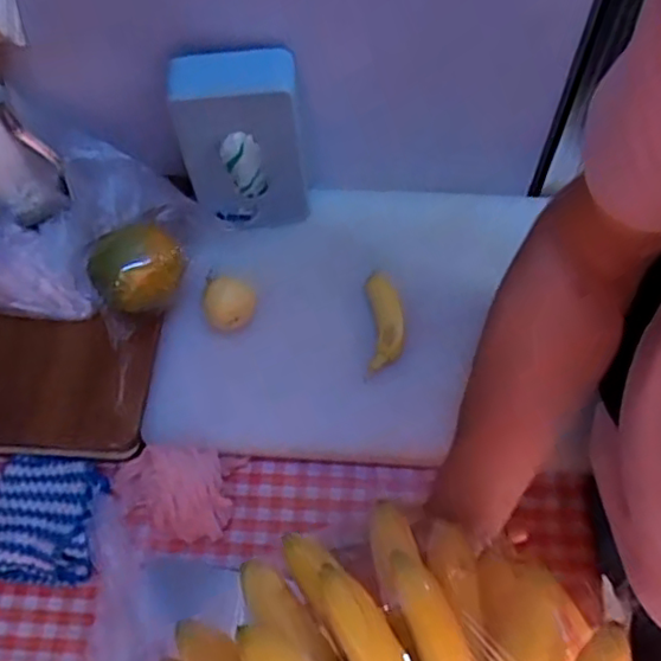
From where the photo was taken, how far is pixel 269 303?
2.416ft

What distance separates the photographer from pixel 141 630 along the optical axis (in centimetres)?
59.0

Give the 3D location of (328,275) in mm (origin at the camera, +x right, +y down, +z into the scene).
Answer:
(-2, -58, 750)

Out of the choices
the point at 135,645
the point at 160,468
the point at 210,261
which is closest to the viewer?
the point at 135,645

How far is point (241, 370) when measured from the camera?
27.74 inches

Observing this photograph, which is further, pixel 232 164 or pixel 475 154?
pixel 475 154

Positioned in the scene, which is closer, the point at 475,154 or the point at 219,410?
the point at 219,410

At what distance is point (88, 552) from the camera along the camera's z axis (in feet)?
2.06

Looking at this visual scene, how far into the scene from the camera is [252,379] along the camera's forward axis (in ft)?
2.31

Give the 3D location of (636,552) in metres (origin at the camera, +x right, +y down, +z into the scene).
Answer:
(0.236, 0.171, 0.546)

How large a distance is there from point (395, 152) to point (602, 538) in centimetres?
43.7

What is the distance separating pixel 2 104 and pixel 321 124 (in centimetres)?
30.7

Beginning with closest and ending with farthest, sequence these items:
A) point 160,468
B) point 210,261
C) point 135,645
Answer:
point 135,645, point 160,468, point 210,261

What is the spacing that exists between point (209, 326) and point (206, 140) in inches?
7.11

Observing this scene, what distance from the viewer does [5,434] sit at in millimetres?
676

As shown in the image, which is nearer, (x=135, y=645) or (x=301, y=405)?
(x=135, y=645)

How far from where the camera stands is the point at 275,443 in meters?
0.68

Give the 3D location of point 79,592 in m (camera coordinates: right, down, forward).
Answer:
(-0.223, 0.233, 0.629)

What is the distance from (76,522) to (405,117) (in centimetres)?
51.8

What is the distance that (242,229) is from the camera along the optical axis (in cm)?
75.7

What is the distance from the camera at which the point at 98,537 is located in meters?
0.62

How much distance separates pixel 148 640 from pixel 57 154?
458mm

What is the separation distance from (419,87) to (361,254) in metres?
0.18
